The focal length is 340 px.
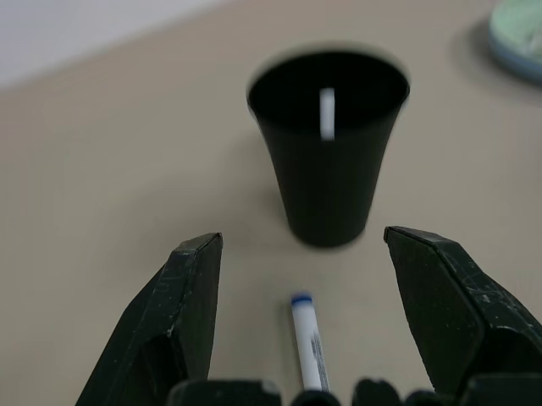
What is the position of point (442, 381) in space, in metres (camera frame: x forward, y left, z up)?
(0.072, -0.037, -0.039)

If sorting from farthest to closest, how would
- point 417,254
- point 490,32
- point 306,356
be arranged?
point 490,32 → point 306,356 → point 417,254

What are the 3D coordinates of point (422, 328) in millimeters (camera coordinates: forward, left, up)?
(82, -38, -31)

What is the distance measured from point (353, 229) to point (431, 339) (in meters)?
0.16

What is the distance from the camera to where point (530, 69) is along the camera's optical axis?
32.7 cm

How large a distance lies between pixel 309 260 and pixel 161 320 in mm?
189

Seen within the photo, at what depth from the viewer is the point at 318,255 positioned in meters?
0.24

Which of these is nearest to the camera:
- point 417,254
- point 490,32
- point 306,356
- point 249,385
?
point 249,385

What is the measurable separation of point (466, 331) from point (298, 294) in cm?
15.4

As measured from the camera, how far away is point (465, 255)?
75 mm

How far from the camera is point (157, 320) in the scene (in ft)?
0.20

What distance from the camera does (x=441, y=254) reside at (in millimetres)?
76

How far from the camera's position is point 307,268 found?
9.38 inches

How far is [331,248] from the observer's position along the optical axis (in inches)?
9.72

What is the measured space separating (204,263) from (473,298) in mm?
58

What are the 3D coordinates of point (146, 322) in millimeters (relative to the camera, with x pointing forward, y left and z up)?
(62, 23, -22)

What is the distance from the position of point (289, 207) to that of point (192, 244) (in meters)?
0.15

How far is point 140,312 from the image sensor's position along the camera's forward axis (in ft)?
0.21

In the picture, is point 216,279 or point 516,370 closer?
point 516,370

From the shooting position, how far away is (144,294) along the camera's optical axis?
2.69 inches

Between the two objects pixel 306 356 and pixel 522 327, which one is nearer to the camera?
pixel 522 327

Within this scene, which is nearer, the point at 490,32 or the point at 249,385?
the point at 249,385

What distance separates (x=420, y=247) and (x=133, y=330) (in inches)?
2.69
